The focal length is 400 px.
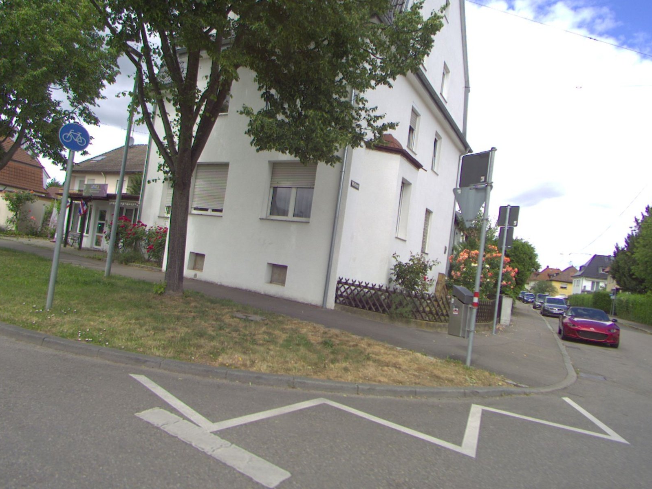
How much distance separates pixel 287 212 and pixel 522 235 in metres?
19.0

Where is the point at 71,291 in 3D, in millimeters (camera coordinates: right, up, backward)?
(-5260, -944, -8175)

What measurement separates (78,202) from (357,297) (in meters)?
18.0

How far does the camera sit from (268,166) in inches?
481

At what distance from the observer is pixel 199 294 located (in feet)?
31.8

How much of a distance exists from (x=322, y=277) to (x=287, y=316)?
2.29 m

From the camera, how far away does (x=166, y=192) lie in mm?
17298

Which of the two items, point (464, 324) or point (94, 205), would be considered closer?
point (464, 324)

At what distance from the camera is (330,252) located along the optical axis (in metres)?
10.7

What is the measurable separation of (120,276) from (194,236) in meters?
2.66

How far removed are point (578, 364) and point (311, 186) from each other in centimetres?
804

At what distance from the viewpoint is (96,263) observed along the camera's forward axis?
1506cm

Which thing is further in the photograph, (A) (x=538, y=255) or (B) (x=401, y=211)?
(A) (x=538, y=255)

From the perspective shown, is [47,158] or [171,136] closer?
[171,136]

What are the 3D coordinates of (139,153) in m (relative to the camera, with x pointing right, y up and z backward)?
(-18.69, 8.82, -40.16)

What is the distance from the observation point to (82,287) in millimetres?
8887

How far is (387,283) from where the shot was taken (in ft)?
38.0

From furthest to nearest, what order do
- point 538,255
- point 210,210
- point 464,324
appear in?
point 538,255 > point 210,210 > point 464,324

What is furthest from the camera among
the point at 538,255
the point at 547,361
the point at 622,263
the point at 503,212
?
the point at 622,263

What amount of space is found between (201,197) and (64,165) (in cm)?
718

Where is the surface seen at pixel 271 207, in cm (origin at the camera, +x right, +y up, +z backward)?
(-168, 109, -1235)

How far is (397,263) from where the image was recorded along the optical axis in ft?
39.3

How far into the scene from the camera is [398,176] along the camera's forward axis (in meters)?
11.6
